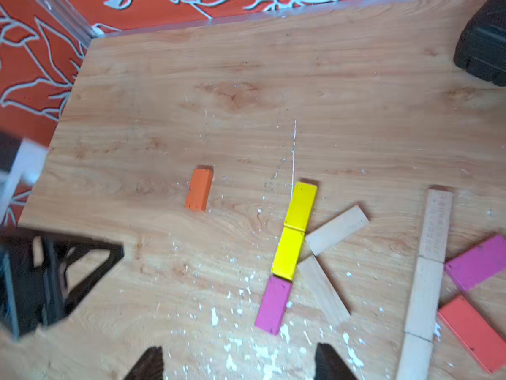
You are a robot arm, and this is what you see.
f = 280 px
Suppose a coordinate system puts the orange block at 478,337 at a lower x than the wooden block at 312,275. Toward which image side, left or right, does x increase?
left
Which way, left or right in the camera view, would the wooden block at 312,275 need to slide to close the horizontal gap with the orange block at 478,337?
right
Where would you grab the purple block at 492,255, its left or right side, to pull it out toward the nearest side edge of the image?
right
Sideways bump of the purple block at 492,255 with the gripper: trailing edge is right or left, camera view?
left
